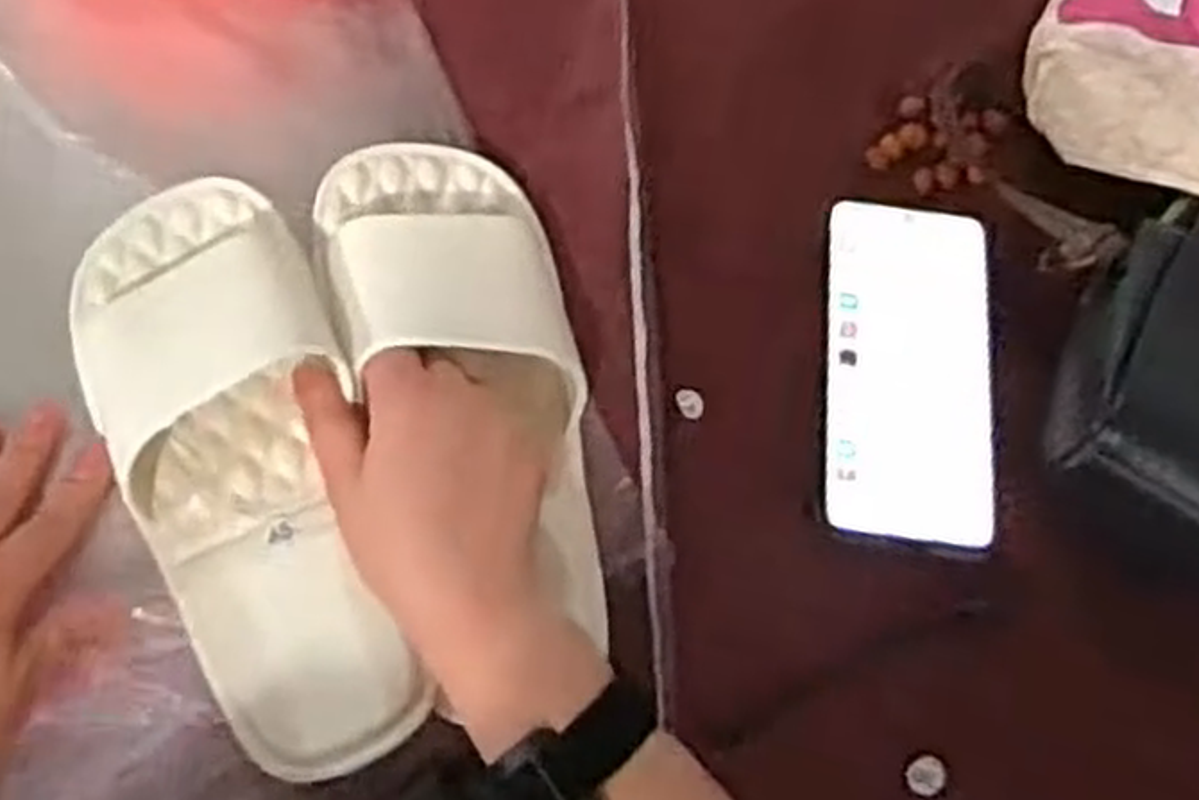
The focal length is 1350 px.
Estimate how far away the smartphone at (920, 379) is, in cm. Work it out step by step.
Edge pixels: (908, 208), (908, 542)
True size across the view ~ 14.7 cm
Apparent size = 542 - 208 = 334 px
Distance from the camera = focal length * true size / apparent size = 1350 * 14.7 / 334 = 59.4 cm
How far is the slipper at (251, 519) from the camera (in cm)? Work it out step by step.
Edge pixels: (149, 196), (354, 770)
True size across the view ~ 24.1 cm
Apparent size = sqrt((354 - 149)**2 + (770 - 196)**2) = 610 px
Distance from the camera = focal length * true size / apparent size = 1350 * 24.1 / 610 = 53.3 cm
